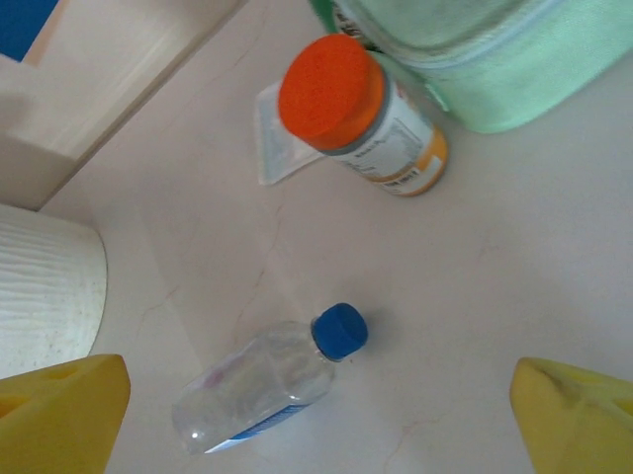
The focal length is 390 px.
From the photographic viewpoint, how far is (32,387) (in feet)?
0.240

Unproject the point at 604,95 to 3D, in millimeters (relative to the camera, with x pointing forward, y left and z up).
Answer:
(201, -152, 74)

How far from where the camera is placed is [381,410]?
24.5 cm

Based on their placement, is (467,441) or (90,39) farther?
(90,39)

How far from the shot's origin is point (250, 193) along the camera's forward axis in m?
0.361

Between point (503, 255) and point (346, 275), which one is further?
point (346, 275)

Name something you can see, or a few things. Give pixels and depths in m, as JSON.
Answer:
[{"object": "bottle", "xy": [262, 381], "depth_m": 0.247}, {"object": "orange-capped jar", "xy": [361, 114], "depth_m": 0.174}, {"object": "mint-green case", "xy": [476, 60], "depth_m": 0.163}]

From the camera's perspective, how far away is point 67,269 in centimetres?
46.9

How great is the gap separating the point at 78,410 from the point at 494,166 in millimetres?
230

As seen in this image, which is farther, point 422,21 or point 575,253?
point 575,253

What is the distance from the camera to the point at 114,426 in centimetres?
8.9

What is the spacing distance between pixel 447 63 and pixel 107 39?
481 millimetres

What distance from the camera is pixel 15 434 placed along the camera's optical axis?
0.201ft

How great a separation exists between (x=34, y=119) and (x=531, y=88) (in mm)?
667

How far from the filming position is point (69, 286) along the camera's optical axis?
0.465 metres

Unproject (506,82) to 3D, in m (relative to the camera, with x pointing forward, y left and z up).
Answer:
(0.184, -0.092, 0.074)

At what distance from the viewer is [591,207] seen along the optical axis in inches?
7.72

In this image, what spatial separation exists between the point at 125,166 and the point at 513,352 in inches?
20.58
